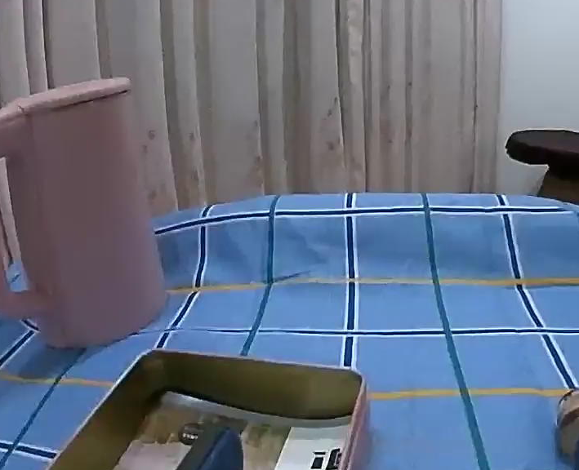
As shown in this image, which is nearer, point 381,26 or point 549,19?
point 381,26

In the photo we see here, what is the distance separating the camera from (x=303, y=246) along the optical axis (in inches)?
19.49

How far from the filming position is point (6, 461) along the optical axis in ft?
0.917

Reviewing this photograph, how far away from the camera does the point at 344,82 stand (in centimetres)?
159.3

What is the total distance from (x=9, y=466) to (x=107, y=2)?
3.284 feet

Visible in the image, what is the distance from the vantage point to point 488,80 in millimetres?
2359

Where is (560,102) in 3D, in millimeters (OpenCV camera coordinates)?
(1398, -755, 2339)

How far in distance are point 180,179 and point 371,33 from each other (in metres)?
0.870

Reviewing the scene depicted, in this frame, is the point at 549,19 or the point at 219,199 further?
the point at 549,19

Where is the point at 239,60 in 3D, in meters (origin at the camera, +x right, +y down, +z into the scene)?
(-0.149, -0.465, 1.292)

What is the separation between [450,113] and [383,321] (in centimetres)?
199.4

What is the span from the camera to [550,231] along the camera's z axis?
443mm

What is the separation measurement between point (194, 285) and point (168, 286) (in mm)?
30

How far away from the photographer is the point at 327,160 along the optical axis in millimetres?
1549

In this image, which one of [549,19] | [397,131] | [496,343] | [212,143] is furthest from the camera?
[549,19]

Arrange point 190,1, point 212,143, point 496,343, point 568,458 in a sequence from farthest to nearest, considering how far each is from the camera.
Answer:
point 212,143
point 190,1
point 496,343
point 568,458

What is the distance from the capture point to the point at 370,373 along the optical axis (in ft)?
1.110

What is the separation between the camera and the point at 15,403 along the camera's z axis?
1.114ft

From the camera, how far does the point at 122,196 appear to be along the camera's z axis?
1.362ft

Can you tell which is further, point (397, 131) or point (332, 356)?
point (397, 131)

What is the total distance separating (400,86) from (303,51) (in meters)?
0.548

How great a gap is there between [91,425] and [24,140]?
0.740 feet

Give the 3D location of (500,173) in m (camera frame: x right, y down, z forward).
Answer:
(1.138, -0.360, 2.576)
